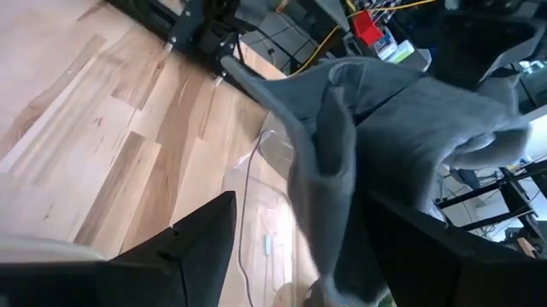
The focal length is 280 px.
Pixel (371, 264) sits 108 mm from the camera.
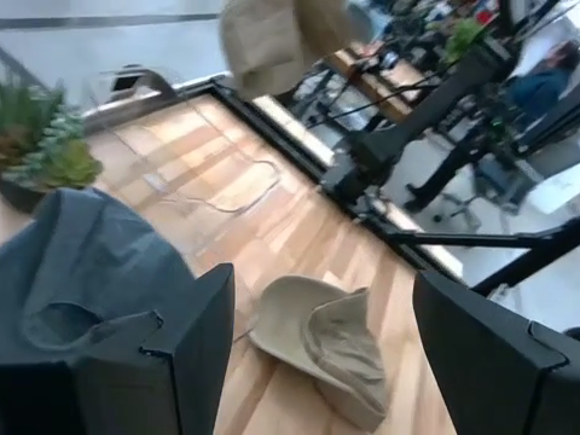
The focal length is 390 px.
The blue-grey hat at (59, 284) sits 338 mm from the camera.
